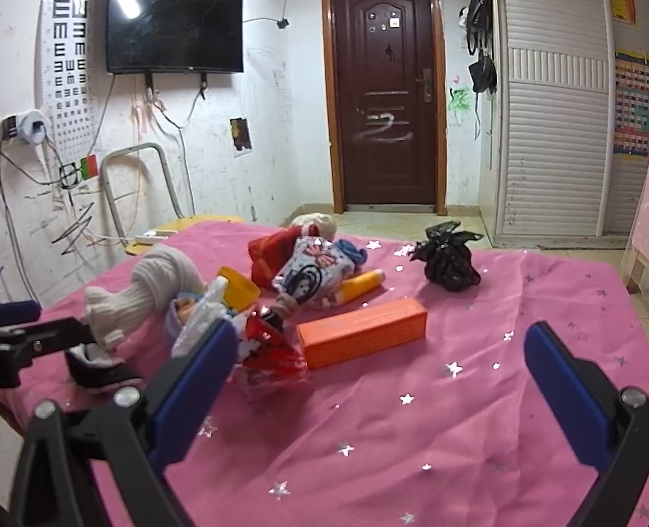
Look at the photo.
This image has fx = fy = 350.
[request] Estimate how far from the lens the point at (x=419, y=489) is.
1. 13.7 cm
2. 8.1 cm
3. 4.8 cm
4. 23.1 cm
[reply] 1. 13.7 cm
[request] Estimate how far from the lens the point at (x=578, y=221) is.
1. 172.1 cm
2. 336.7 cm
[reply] 1. 172.1 cm
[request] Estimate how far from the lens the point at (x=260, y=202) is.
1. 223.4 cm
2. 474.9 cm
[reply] 1. 223.4 cm
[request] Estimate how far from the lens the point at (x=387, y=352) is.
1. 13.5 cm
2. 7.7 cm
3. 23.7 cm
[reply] 3. 23.7 cm
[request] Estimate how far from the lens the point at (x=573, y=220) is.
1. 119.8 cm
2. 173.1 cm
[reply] 2. 173.1 cm
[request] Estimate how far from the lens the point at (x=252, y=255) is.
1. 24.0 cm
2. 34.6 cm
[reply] 2. 34.6 cm
